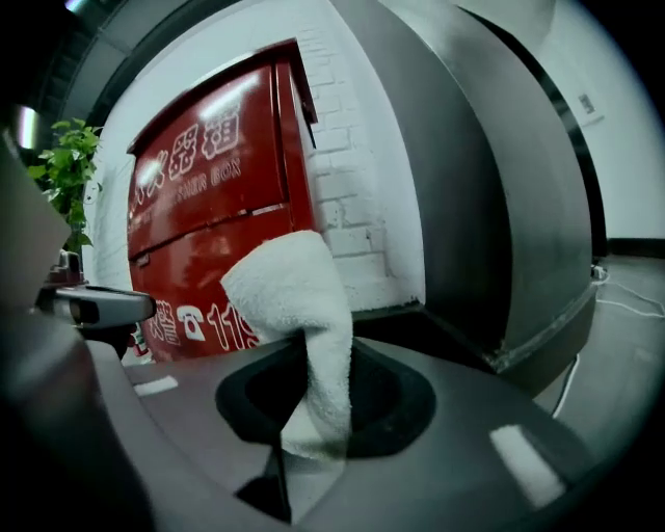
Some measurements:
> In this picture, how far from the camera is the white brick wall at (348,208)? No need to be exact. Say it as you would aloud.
Thirty-five centimetres.
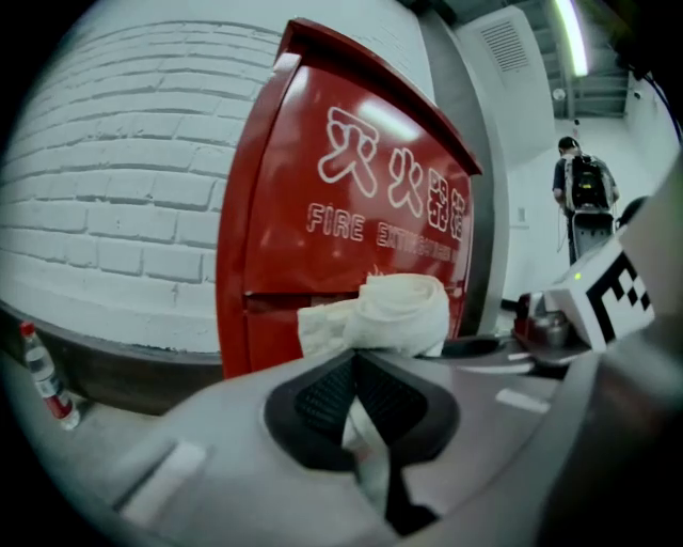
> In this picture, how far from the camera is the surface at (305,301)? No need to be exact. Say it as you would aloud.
Eleven centimetres.
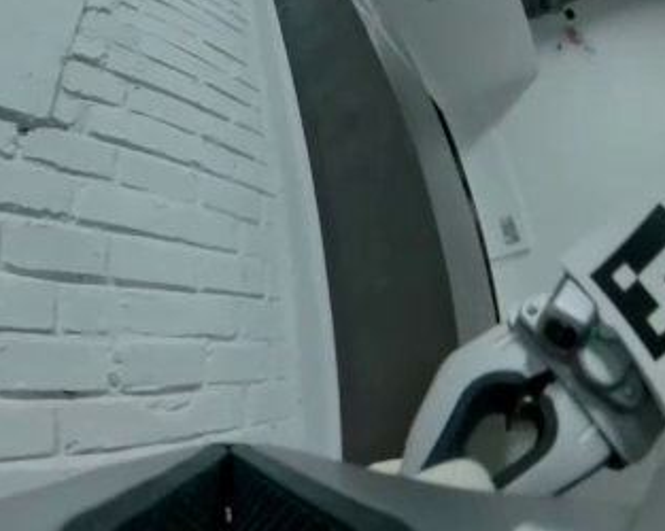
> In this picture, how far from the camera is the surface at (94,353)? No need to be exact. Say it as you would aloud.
Twenty-six centimetres.
